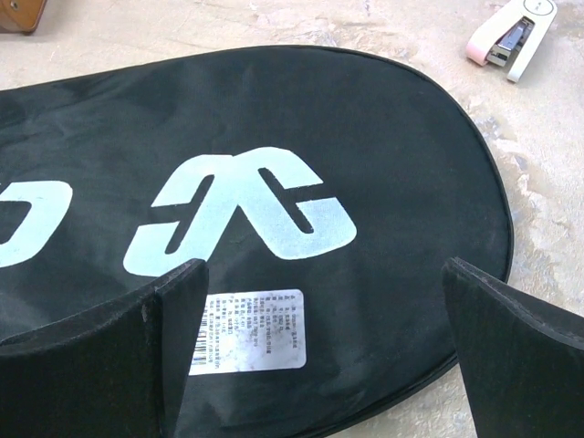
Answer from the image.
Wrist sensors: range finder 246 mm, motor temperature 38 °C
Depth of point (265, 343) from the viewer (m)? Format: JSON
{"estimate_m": 0.175}
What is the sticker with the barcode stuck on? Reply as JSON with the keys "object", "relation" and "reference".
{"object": "barcode sticker", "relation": "on", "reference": "black fabric case"}
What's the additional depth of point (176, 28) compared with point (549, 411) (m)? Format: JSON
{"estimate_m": 0.223}
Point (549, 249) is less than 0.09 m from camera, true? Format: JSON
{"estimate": false}
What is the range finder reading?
The range finder reads 246 mm.
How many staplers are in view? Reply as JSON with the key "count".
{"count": 1}
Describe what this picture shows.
A black fabric case with rounded ends, pale lettering and a printed sticker lies on a beige stone-like surface, with a small pink and white device at the top right, part of a brown object at the top left, and two dark gripper fingers at the bottom.
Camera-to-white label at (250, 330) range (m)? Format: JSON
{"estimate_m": 0.178}
